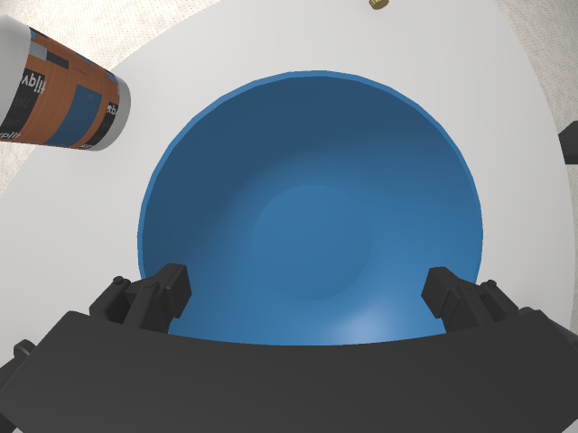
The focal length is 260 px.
depth of the bottle located at x=56, y=93	8.0 cm
depth of the bowl located at x=311, y=214	15.7 cm
depth of the spot at pixel x=385, y=231	15.7 cm
depth of the spot at pixel x=235, y=302	15.3 cm
depth of the spot at pixel x=176, y=191	12.0 cm
